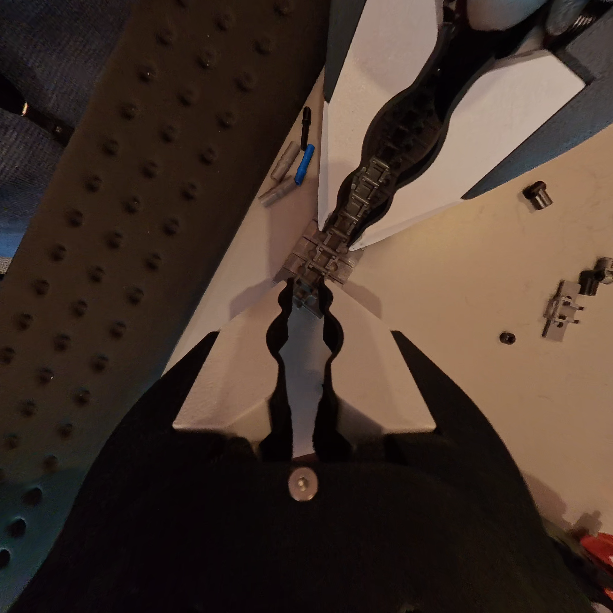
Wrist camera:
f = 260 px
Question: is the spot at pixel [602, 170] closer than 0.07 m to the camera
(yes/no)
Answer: no

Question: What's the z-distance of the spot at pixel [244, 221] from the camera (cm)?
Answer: about 16.1 cm

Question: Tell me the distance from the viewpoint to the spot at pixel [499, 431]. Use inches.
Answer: about 6.7 in

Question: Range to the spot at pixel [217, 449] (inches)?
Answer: about 2.4 in

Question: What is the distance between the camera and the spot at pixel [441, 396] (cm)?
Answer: about 7.1 cm

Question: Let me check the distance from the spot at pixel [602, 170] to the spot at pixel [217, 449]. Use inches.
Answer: about 10.1 in

